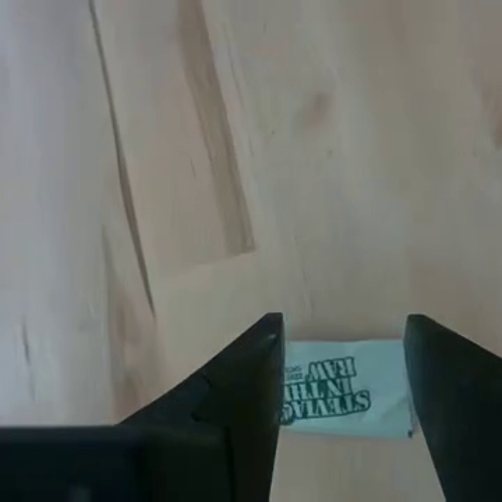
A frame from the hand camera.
* **forward distance from the jaw tips along the gripper's pointing direction to the green packet at (346, 389):** 27 mm
* **wrist-cam vertical offset from the gripper axis to the green packet at (346, 389):** down 36 mm
